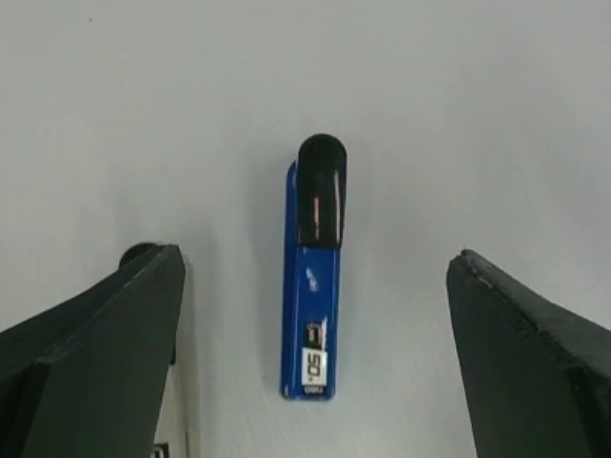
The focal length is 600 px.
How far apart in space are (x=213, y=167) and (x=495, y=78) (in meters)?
0.208

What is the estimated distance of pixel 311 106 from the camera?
15.89 inches

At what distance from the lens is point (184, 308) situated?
36.6 cm

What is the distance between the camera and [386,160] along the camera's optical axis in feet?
1.305

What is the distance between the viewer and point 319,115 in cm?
40.3

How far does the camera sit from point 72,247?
370mm

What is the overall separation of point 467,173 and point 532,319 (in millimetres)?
314

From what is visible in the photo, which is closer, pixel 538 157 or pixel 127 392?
pixel 127 392

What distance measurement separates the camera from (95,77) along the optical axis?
1.305ft

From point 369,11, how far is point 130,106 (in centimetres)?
18.3

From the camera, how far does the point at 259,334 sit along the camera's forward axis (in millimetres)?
365

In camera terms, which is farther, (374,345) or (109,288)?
(374,345)

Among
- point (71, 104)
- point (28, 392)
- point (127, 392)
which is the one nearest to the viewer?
point (28, 392)

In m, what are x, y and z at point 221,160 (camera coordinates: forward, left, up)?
(0.390, 0.055, 0.045)

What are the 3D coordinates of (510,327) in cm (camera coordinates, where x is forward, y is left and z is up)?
(9.9, -3.4, -1.6)

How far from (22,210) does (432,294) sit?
10.32 inches

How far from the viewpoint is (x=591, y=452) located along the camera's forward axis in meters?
0.071

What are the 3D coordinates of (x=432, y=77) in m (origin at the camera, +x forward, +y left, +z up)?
(0.415, -0.090, 0.107)

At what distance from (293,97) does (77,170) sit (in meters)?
0.149

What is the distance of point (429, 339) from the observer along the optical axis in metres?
0.372

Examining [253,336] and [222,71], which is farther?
[222,71]

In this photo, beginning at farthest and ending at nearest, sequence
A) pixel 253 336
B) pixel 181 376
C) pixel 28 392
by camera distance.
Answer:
1. pixel 253 336
2. pixel 181 376
3. pixel 28 392

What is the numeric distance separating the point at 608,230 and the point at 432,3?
0.202m
